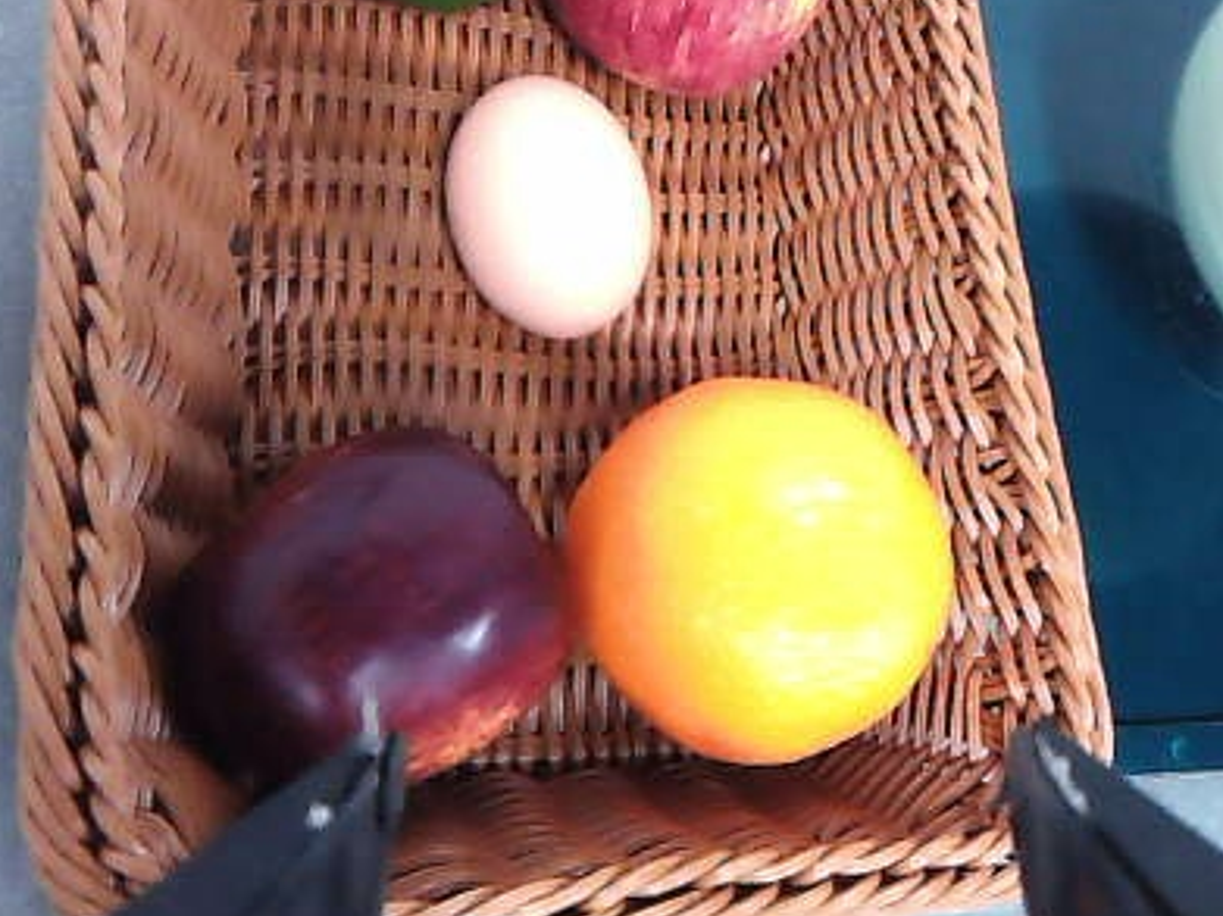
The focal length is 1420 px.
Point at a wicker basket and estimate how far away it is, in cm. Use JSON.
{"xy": [258, 298], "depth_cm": 30.4}
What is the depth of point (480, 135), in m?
0.30
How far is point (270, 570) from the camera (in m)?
0.23
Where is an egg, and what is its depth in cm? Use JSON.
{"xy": [542, 179], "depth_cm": 29.6}
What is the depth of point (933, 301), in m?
0.32
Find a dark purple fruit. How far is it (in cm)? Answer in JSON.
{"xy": [383, 573], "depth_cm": 23.5}
